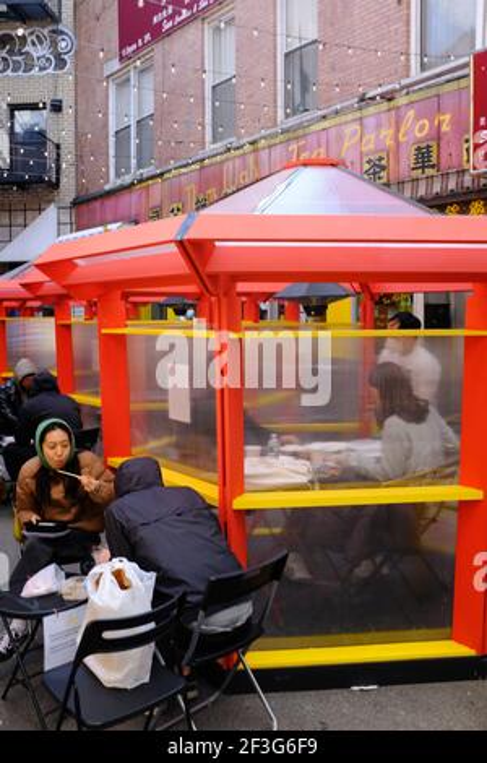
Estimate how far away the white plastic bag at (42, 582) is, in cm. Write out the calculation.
Edge pixels: (23, 597), (63, 570)
Real size ≈ 25.2 cm
Size in pixels = √((63 − 23)² + (597 − 570)²) = 48 px
Focal length ≈ 780 px
Depth = focal length × real size ÷ size in pixels = 780 × 25.2 ÷ 48 = 409.5 cm
